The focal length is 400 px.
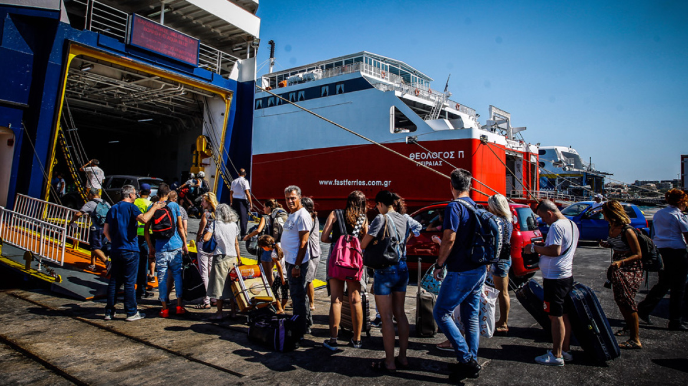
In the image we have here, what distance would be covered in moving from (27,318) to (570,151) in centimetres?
3708

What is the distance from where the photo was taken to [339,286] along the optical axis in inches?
156

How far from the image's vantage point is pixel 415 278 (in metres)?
7.28

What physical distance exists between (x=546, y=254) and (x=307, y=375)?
7.51ft

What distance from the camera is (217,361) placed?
3.60m

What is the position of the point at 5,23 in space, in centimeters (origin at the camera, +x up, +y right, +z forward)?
(316, -631, 753)

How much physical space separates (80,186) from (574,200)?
20.6m

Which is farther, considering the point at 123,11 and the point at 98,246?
the point at 123,11

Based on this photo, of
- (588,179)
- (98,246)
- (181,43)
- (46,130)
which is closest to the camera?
(98,246)

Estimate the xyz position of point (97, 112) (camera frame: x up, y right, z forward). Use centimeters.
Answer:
(285, -875, 1436)

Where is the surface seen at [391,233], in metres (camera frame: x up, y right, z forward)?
(-0.36, 0.41, 3.53)

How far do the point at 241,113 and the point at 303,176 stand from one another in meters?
6.61

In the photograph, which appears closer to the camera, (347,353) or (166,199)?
(347,353)

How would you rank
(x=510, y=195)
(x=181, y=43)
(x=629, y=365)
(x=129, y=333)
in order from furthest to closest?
(x=510, y=195) > (x=181, y=43) > (x=129, y=333) > (x=629, y=365)

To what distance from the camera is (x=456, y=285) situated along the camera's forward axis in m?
3.25

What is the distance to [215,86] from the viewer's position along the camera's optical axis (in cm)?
1085

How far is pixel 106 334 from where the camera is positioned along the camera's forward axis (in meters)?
4.27

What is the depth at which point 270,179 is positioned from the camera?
19.4 meters

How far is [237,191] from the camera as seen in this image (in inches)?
373

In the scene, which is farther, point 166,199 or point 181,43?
point 181,43

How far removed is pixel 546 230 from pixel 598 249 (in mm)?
1349

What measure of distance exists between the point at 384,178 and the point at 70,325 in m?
11.9

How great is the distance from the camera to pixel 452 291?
3.25 m
